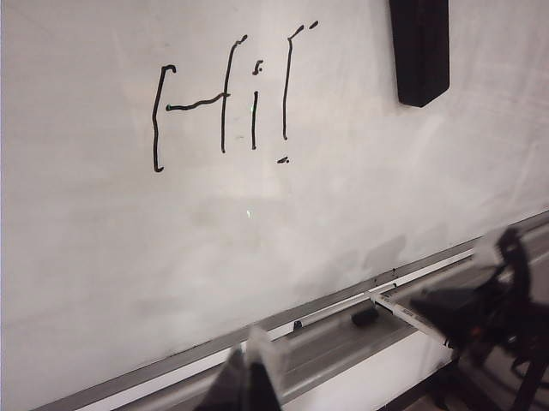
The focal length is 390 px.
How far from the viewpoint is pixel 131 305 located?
322 mm

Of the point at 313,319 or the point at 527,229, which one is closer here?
the point at 313,319

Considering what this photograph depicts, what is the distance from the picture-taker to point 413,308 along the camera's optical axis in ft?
1.491

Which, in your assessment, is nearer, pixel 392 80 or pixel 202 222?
pixel 202 222

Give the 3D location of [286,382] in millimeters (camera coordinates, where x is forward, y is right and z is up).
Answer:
(408, 4, -184)

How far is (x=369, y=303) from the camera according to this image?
525 millimetres

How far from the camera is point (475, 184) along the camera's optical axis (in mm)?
597

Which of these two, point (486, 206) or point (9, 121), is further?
point (486, 206)

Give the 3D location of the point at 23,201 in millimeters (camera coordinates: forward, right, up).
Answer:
(245, -162, 3)

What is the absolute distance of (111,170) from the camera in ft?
0.885

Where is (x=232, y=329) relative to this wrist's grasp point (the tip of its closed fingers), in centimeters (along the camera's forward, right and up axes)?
(31.2, -4.2, -9.1)

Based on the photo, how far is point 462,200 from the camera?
1.943 ft

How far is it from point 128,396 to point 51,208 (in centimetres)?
19.6

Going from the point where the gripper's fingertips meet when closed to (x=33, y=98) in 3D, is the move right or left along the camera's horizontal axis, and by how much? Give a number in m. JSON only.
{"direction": "left", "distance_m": 0.135}

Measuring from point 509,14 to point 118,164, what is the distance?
1.585 ft

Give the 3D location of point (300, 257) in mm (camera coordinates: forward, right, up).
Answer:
(425, 21, -56)

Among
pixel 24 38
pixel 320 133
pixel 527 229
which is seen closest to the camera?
pixel 24 38

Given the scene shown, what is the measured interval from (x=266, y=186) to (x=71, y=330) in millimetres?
194

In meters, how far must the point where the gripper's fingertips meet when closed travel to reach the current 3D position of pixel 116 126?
0.214

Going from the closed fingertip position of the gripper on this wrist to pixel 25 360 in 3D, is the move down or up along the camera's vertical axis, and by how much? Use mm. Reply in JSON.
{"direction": "down", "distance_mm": 75}

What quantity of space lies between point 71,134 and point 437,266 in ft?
1.785

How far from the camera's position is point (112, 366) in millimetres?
336

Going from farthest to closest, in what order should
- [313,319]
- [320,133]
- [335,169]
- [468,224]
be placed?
[468,224]
[313,319]
[335,169]
[320,133]

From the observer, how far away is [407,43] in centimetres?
36.6

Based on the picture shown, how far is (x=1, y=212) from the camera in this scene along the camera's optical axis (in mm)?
241

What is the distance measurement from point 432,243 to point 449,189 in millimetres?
88

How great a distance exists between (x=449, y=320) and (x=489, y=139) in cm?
29.5
